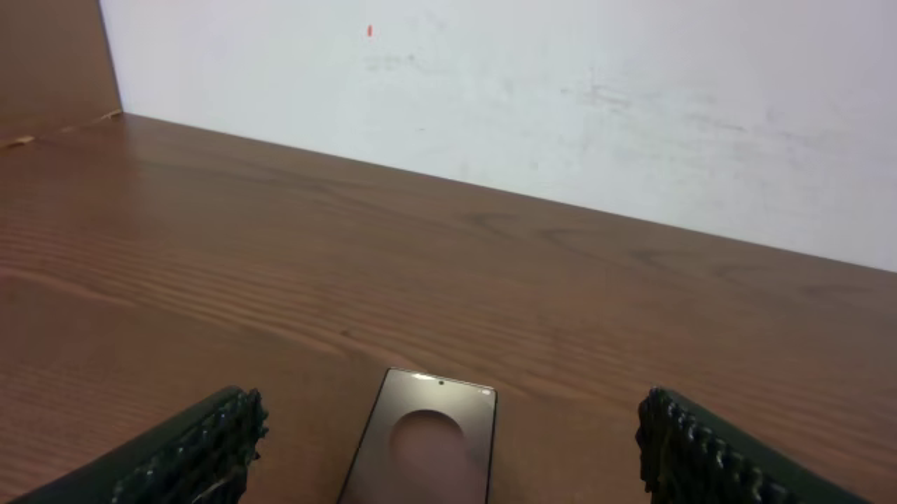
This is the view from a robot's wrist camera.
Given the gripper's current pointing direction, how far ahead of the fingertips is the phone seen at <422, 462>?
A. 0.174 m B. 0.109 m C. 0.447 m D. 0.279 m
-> B. 0.109 m
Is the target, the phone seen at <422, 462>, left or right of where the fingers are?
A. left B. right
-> A. left
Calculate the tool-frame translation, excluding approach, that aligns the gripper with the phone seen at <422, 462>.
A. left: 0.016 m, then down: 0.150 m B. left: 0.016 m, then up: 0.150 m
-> A. left: 0.016 m, then down: 0.150 m
